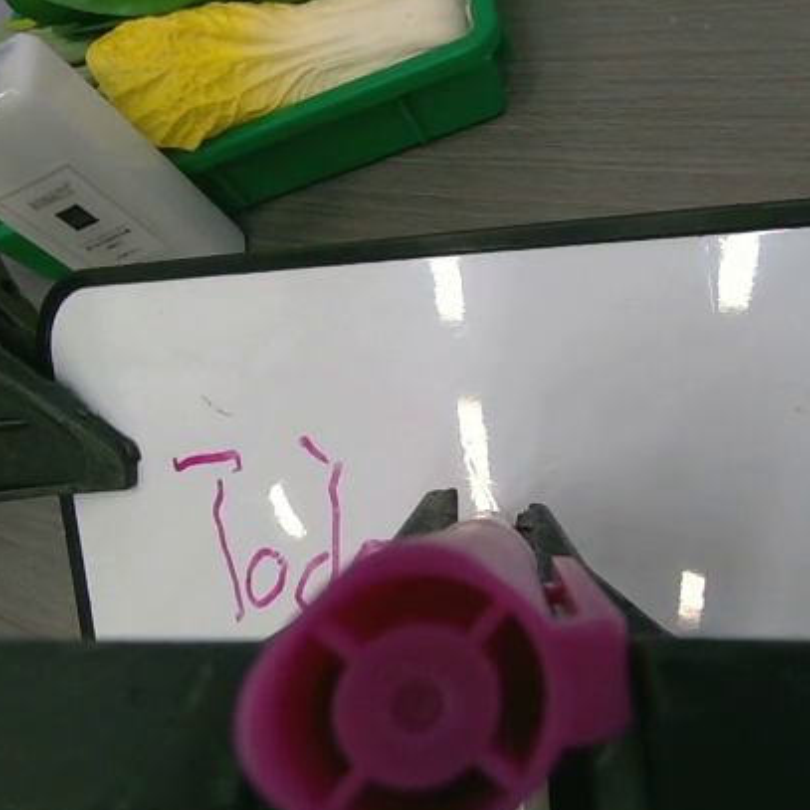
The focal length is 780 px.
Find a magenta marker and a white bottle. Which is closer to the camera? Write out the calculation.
Magenta marker: at (424, 729), depth ~ 4.6 cm
White bottle: at (8, 126), depth ~ 34.5 cm
Compare the depths: 4.6 < 34.5
Closer: magenta marker
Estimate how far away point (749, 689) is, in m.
0.033
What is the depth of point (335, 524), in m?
0.211
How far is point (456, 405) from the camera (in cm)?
19.1
